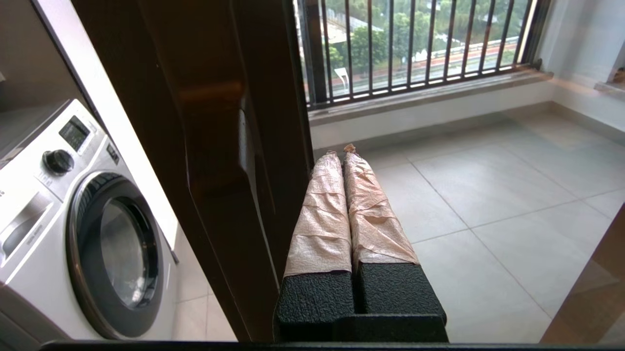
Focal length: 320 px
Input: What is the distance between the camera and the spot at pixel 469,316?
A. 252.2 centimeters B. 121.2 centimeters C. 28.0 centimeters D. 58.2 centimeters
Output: B
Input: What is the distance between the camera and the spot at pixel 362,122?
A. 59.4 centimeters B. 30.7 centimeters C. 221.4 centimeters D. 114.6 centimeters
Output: C
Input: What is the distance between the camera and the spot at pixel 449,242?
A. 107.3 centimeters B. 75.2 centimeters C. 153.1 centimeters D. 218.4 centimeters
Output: C
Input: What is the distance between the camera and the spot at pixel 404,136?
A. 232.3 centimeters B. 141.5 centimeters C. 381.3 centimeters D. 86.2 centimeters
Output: A
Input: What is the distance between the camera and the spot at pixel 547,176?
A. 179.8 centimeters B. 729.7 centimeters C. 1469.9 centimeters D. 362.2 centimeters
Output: A
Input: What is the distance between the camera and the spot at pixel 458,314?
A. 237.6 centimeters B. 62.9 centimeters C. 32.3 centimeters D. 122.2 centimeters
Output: D
